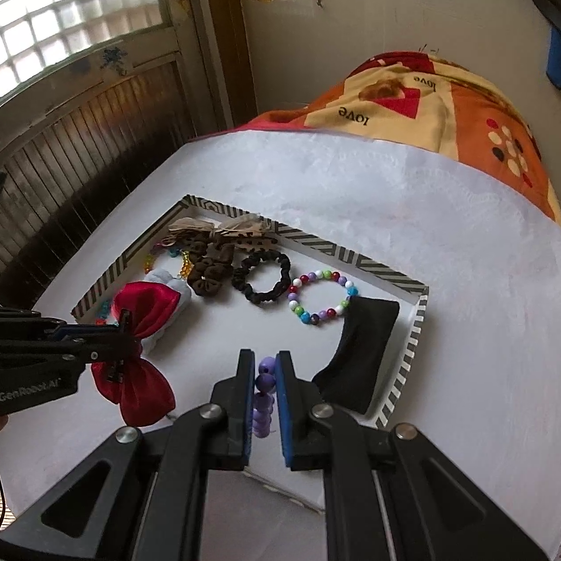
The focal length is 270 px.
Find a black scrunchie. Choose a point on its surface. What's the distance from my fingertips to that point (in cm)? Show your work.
Where the fingertips would meet: pixel (262, 363), depth ≈ 12.9 cm
Black scrunchie: pixel (259, 256), depth ≈ 30.7 cm
Forward = object depth - fingertip depth = 30.7 - 12.9 = 17.8 cm
Right of the fingertips ≈ -0.3 cm
Down from the fingertips ≈ -7.3 cm
Distance = √(forward² + right² + down²) = √(17.8² + (-0.3)² + (-7.3)²) = 19.2 cm
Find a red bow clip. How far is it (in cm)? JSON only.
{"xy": [143, 396], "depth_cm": 16.2}
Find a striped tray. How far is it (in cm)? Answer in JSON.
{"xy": [406, 290], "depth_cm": 25.4}
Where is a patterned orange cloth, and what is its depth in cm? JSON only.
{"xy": [413, 98], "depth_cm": 36.0}
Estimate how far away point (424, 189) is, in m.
0.30
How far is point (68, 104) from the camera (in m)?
0.31
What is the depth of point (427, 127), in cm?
31.8
